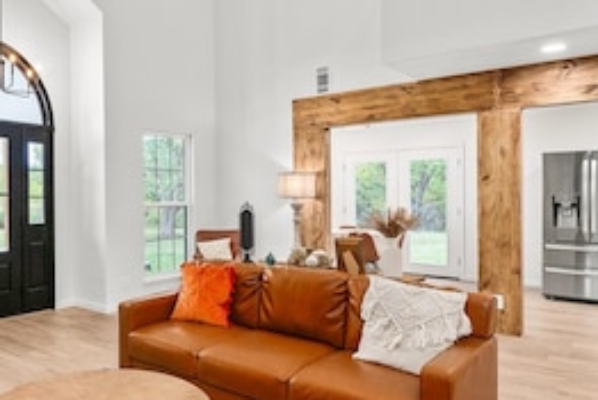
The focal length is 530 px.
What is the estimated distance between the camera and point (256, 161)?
694 cm

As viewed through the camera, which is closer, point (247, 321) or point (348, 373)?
point (348, 373)

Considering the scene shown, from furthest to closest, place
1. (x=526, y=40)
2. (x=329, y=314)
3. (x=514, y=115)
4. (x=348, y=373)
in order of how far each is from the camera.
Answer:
(x=514, y=115) > (x=526, y=40) > (x=329, y=314) > (x=348, y=373)

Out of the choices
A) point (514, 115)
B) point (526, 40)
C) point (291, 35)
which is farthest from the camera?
point (291, 35)

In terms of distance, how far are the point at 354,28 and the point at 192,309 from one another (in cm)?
404

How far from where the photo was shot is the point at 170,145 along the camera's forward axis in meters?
6.72

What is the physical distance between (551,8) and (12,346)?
5.03 m

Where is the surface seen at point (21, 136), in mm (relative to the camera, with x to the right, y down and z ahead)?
(-3116, -711, 5380)

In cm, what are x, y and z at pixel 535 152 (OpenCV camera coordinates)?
(293, -64, 795)

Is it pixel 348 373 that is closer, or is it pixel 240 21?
pixel 348 373

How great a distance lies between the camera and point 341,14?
6318 mm

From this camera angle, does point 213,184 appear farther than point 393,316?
Yes

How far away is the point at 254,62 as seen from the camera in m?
6.87

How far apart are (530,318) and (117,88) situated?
505 cm

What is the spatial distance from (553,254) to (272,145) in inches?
142

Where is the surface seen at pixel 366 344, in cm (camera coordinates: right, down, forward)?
(29, 74, 288)

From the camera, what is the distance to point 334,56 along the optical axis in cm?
637

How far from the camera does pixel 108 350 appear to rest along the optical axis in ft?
14.1

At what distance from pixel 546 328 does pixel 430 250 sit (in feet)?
9.83

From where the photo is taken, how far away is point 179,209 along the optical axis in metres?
6.84

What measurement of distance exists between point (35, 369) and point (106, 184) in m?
2.40

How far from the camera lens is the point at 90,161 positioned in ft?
18.9

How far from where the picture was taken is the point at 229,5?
7.09m
